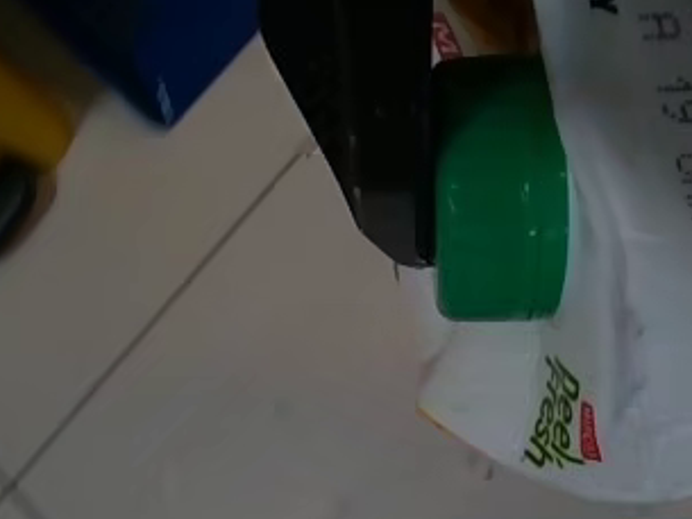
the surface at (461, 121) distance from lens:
82 mm.
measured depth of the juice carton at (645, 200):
74 mm.
